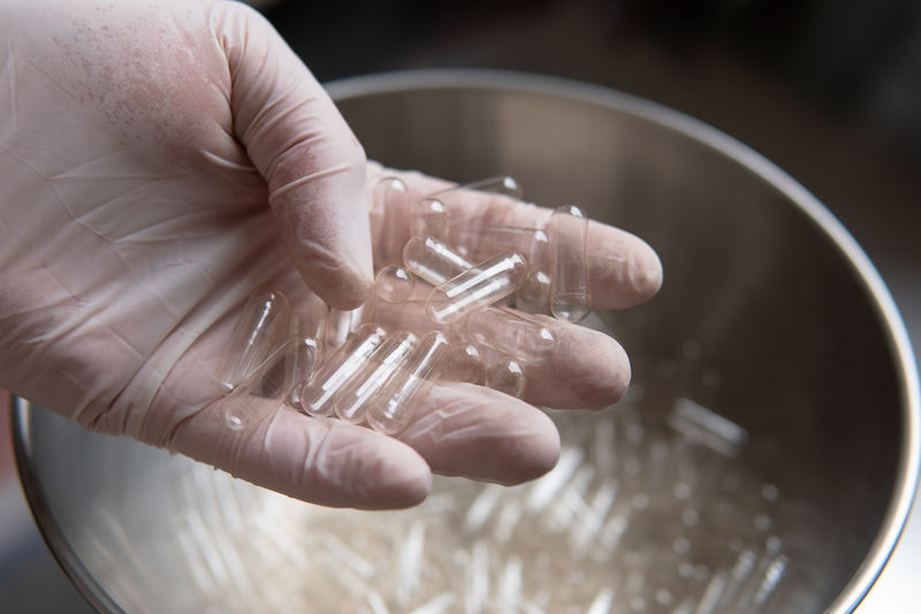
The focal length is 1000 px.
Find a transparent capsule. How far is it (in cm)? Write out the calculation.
Position in the image: (569, 264)
Opposite edges: (566, 205), (571, 321)
Size in the image = √((571 - 566)² + (321 - 205)²) = 116 px
Real size ≈ 2.1 cm
Distance from the camera = focal length × real size / size in the image = 1000 × 2.1 / 116 = 18.1 cm
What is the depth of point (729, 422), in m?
0.222
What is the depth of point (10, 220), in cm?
17.5
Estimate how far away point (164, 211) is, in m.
0.187
